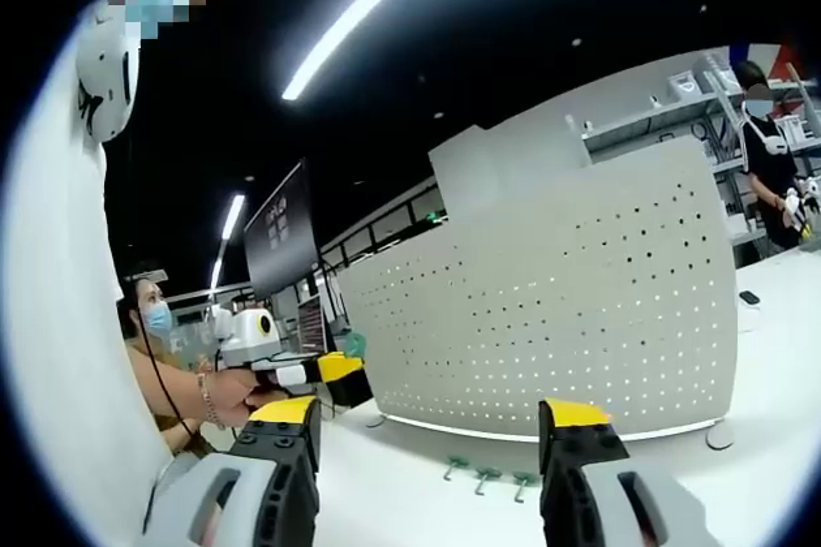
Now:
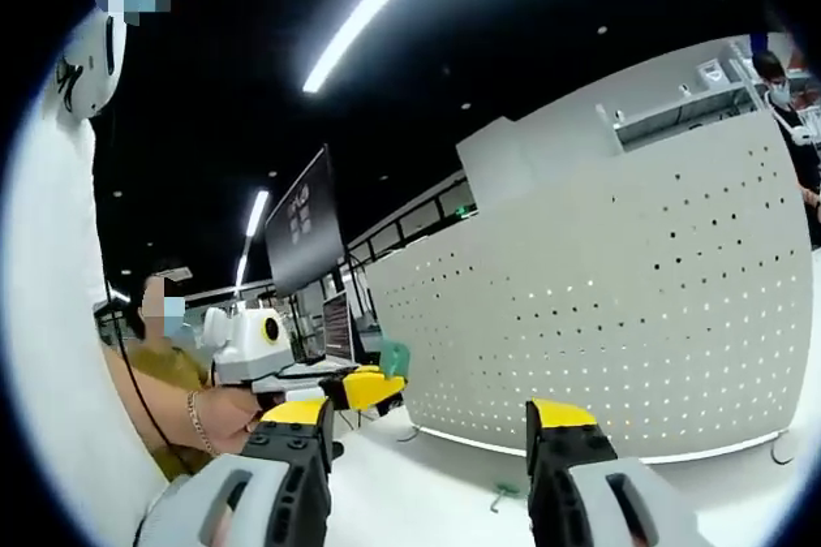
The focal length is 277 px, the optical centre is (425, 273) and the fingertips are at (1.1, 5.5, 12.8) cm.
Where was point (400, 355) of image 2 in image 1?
[358, 343]
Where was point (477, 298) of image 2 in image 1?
[446, 297]
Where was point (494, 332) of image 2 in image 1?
[460, 326]
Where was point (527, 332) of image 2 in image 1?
[490, 326]
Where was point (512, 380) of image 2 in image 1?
[470, 369]
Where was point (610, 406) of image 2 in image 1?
[557, 389]
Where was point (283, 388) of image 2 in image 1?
[275, 367]
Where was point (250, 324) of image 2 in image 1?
[249, 320]
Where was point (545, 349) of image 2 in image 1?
[505, 340]
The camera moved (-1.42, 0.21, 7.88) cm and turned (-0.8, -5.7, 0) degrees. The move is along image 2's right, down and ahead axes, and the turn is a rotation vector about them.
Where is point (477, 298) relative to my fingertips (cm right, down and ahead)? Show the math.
Same point in image 1: (446, 297)
Lens distortion: small
With the camera's turn undone = (446, 297) rotated by (0.8, 5.7, 0) degrees = (474, 293)
Parallax in y = 293 - 298 = -5 px, too small to triangulate
Depth ≈ 37.3 cm
Right of the camera = (x - centre x) * depth / focal length = (477 - 425) * 37.3 / 277 = 7.0 cm
Down from the camera = (y - centre y) * depth / focal length = (298 - 273) * 37.3 / 277 = 3.4 cm
Offset = (right, down, depth) - fingertips = (7.0, 3.4, 37.3) - (1.1, 5.5, 12.8) = (5.9, -2.1, 24.5) cm
Between the fingers? no
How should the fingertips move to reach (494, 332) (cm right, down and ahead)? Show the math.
Same point in image 1: (460, 326)
Lens distortion: too large to triangulate
Depth ≈ 36.2 cm
Right of the camera ≈ 9.4 cm
Down from the camera ≈ 8.0 cm
Offset = (right, down, depth) - fingertips = (9.4, 8.0, 36.2) - (1.1, 5.5, 12.8) = (8.3, 2.5, 23.4) cm
Between the fingers? no
